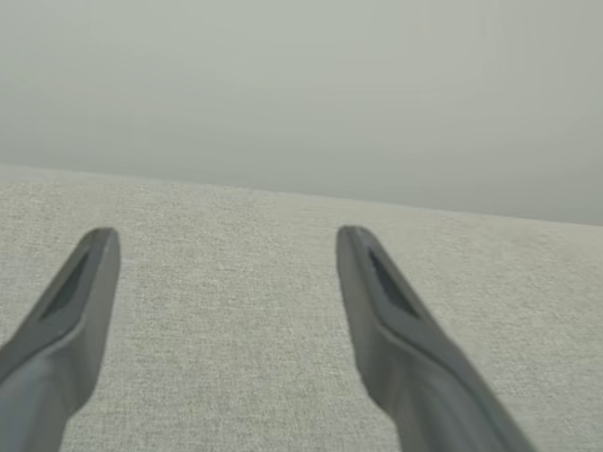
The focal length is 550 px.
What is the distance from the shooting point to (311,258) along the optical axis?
369 mm

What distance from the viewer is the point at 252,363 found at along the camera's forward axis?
0.27m

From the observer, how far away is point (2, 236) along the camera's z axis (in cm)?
30.1

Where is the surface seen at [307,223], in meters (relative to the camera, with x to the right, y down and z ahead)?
(0.004, -0.003, 0.417)

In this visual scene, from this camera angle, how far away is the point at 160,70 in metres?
0.60

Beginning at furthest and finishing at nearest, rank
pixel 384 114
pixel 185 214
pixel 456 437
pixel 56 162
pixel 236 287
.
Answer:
pixel 384 114
pixel 56 162
pixel 185 214
pixel 236 287
pixel 456 437

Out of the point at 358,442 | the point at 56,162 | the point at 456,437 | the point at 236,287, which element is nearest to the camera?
the point at 456,437

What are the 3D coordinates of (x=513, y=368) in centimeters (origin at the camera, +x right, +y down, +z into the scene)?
(11.6, 7.9, 32.9)

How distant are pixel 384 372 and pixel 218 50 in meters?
0.58

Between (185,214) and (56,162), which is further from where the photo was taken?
(56,162)

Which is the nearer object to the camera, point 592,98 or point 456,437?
point 456,437

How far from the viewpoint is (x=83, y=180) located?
1.280 feet

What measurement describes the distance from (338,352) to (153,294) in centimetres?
10.3

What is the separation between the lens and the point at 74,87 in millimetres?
591

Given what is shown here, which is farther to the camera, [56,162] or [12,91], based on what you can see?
[56,162]

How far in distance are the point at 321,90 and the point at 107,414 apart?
51.1 cm

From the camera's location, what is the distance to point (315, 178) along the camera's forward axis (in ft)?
2.40

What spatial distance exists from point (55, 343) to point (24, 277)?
235 mm

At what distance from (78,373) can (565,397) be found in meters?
0.30

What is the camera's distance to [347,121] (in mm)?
696

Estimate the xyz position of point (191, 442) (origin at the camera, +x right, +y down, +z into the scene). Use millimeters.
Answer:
(-46, 91, 228)

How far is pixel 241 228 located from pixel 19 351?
1.025 feet

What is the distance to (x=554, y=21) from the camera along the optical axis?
68.2 cm
